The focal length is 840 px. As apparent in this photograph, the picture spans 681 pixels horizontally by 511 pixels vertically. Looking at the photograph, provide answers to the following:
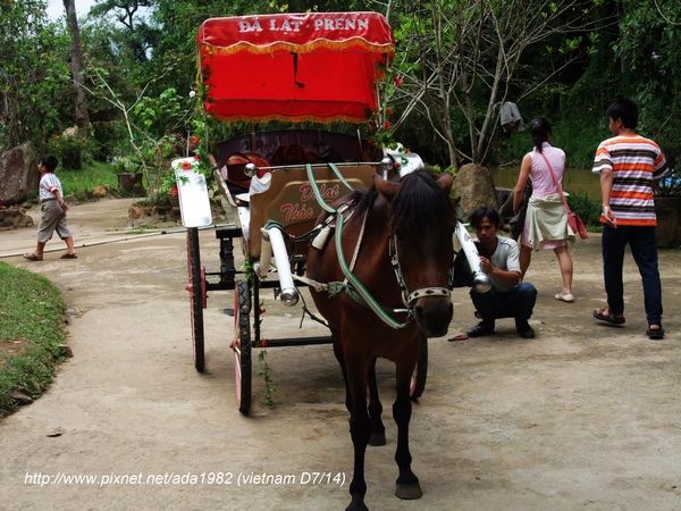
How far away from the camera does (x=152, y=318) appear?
8391 mm

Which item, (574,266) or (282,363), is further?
(574,266)

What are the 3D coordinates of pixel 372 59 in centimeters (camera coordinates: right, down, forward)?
(27, -166, 714)

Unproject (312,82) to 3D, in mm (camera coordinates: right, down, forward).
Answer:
(-240, -1496, 7285)

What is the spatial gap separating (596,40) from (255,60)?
27.0ft

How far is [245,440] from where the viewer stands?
510cm

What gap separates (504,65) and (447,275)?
10.7 metres

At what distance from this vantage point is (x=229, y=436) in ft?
16.9

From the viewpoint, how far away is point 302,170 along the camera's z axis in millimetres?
5617

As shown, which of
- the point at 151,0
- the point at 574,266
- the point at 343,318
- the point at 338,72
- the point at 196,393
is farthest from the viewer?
the point at 151,0

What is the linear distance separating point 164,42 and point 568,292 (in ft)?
65.6

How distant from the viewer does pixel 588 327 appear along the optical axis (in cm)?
754

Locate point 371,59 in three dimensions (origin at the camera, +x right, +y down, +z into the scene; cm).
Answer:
(27, -167, 720)

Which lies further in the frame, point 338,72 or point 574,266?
point 574,266

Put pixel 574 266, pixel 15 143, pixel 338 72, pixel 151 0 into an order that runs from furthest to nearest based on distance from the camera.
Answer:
pixel 151 0 > pixel 15 143 > pixel 574 266 > pixel 338 72

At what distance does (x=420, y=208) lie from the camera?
3.79m

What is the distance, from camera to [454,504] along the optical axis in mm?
4145

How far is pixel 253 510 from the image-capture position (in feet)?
13.5

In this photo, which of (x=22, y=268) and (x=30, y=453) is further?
(x=22, y=268)

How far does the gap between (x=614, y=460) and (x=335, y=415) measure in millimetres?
1790

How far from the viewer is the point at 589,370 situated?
20.6 ft

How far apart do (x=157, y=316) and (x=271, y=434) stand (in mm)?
3616

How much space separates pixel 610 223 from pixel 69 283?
21.3 feet
